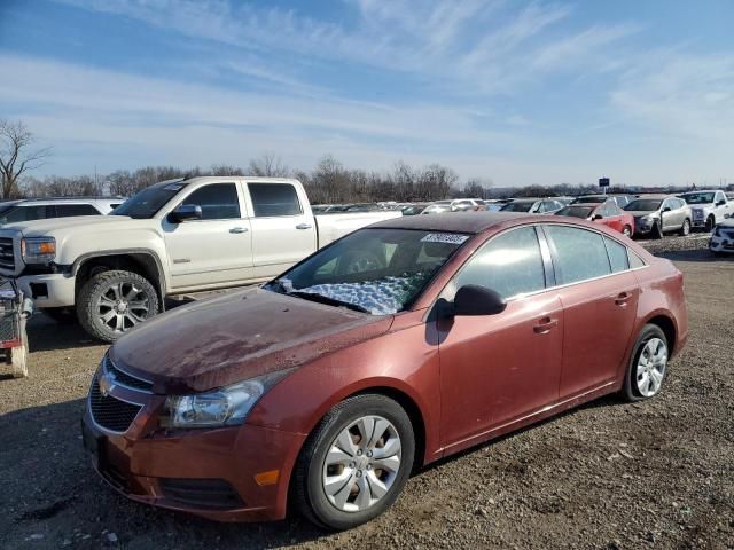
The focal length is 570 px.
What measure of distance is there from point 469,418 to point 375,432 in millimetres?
700

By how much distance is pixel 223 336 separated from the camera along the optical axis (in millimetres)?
3098

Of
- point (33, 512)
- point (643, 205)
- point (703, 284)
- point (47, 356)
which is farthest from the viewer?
point (643, 205)

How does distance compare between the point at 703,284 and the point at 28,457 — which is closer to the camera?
the point at 28,457

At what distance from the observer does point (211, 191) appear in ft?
24.8

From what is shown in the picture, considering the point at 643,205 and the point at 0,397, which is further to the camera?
the point at 643,205

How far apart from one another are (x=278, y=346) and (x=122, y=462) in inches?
35.9

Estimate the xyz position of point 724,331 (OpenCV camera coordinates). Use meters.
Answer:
(4.26, 0.68, 6.86)

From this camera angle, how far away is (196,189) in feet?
24.4

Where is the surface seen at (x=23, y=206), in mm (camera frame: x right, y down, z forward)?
(-7188, -1428, 12023)

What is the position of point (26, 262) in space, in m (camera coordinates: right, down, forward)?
(-3.65, -0.13, 6.17)

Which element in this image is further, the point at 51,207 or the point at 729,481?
the point at 51,207

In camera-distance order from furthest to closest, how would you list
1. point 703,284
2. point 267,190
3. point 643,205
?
point 643,205, point 703,284, point 267,190

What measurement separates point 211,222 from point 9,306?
2621mm

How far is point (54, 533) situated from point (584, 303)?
3.45 m

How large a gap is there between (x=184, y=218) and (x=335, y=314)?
4.29 metres

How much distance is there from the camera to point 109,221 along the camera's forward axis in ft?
22.0

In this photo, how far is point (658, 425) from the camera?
13.7ft

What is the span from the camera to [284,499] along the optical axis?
268 cm

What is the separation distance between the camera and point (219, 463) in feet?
8.45

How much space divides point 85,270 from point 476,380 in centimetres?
512

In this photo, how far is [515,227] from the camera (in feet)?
12.8

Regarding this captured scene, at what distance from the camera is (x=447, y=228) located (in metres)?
3.99
